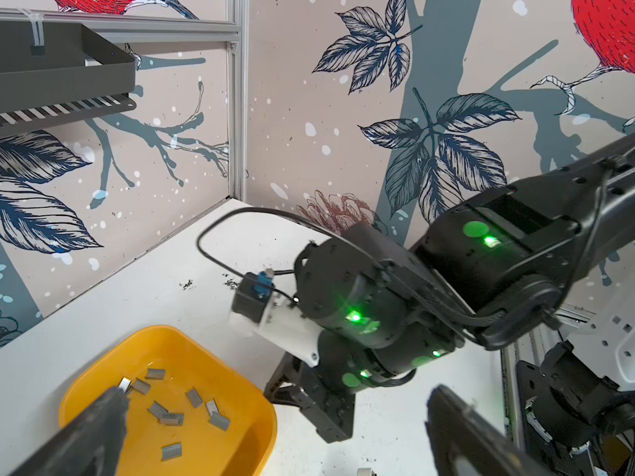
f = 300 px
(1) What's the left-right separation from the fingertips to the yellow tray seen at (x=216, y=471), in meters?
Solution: Left by 0.069 meters.
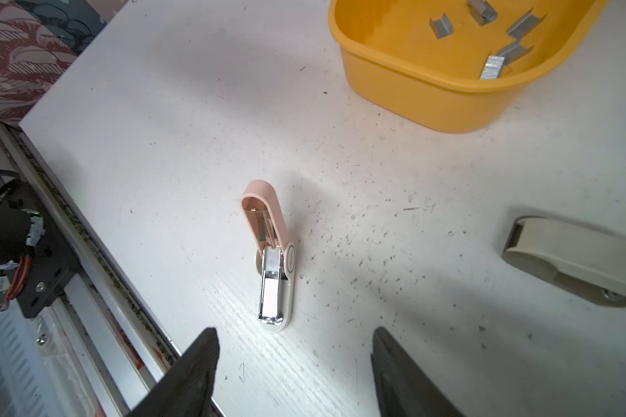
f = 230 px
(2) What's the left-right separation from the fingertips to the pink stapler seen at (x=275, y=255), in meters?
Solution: Left by 0.013 meters.
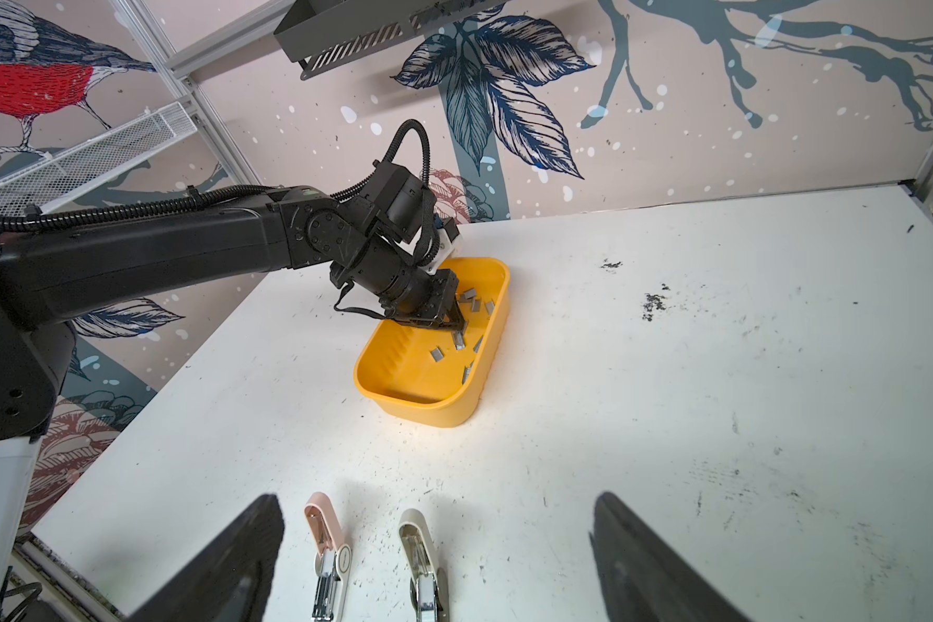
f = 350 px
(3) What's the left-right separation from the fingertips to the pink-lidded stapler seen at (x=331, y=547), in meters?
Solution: Left by 0.101 meters.
